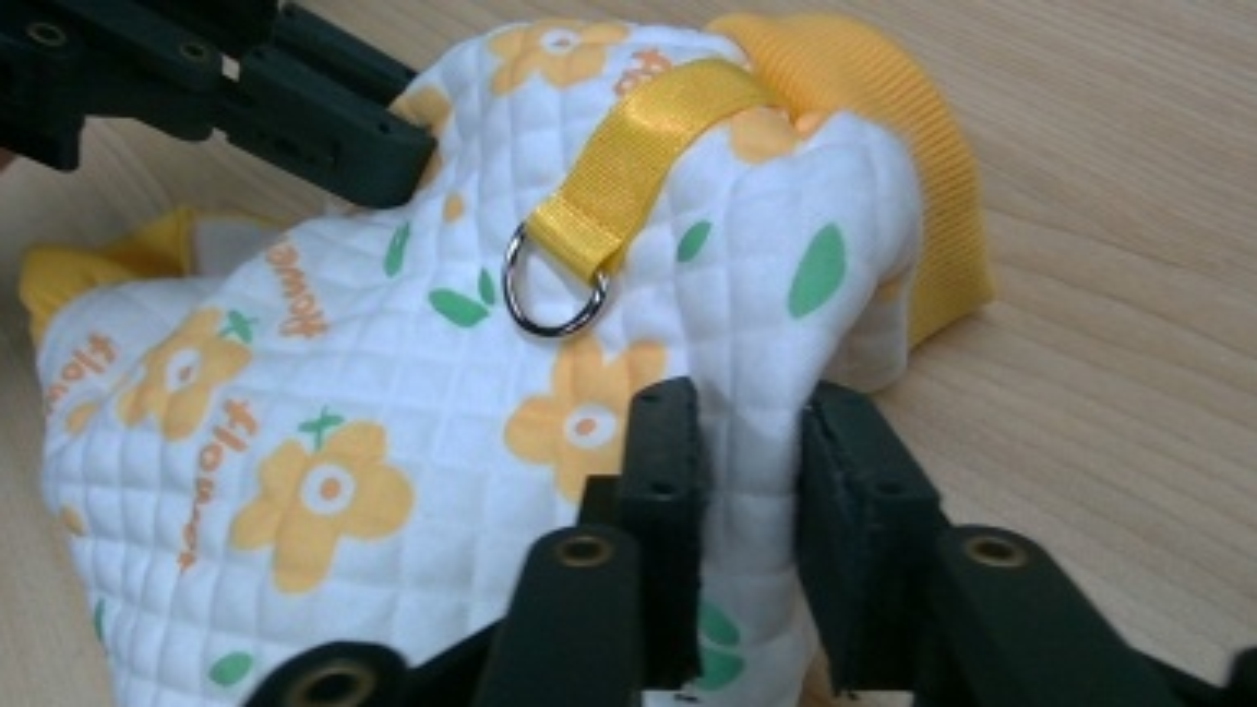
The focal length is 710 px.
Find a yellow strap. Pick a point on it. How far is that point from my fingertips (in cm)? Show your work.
Where the fingertips would meet: pixel (739, 433), depth ≈ 11.2 cm
Yellow strap: pixel (584, 220), depth ≈ 12.4 cm
Ahead = object depth - fingertip depth = 12.4 - 11.2 = 1.2 cm
Right of the fingertips ≈ -2.6 cm
Down from the fingertips ≈ -3.6 cm
Distance = sqrt(ahead^2 + right^2 + down^2) = sqrt(1.2^2 + (-2.6)^2 + (-3.6)^2) = 4.6 cm
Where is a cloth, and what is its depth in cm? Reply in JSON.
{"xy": [325, 443], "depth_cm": 11.9}
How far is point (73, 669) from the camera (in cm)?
16.1
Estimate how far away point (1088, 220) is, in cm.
16.0
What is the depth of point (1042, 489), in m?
0.135
